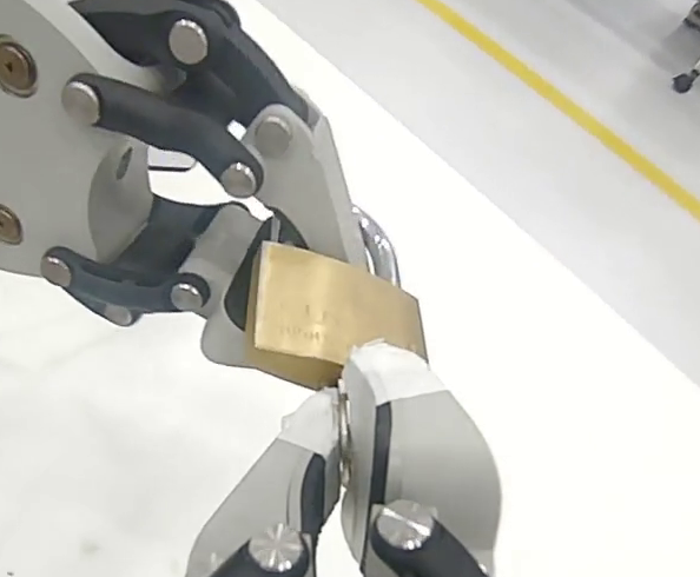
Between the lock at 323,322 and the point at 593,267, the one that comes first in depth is the lock at 323,322.
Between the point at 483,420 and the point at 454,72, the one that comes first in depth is the point at 483,420.
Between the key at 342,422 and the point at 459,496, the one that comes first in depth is the point at 459,496.
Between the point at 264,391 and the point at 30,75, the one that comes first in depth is the point at 30,75.
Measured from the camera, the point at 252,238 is 15.6 cm away.
